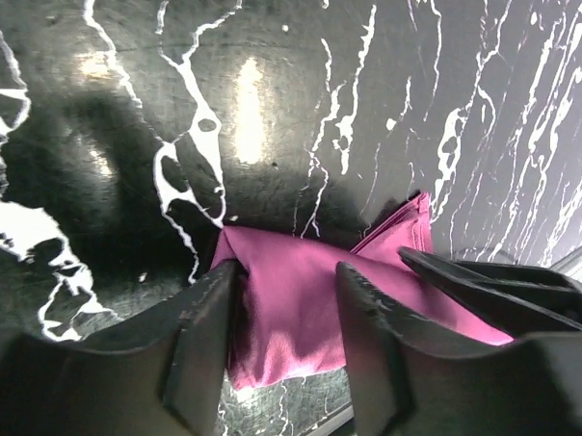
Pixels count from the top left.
Out of the surface at column 207, row 419 and the surface at column 154, row 375, which is closer in? Answer: The surface at column 154, row 375
Is the surface at column 389, row 399 located more distant from the camera compared to the surface at column 198, row 205? Write 1 for yes and 0 for no. Answer: 0
How far do you reckon the surface at column 389, row 399 is from the surface at column 26, row 37, in centimeters? Answer: 11.8 centimeters
what depth is the surface at column 311, row 249 at
(Unit: centimeters) Answer: 16.4 centimeters
quick check: the surface at column 214, row 37 or the surface at column 26, row 37 closer to cam? Answer: The surface at column 26, row 37
